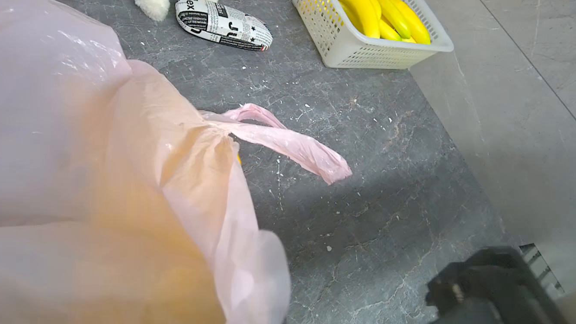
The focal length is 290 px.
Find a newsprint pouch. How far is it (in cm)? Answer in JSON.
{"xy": [222, 27], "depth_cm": 44.6}
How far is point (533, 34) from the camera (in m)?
0.586
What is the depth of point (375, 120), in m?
0.575
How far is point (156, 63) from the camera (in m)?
0.401
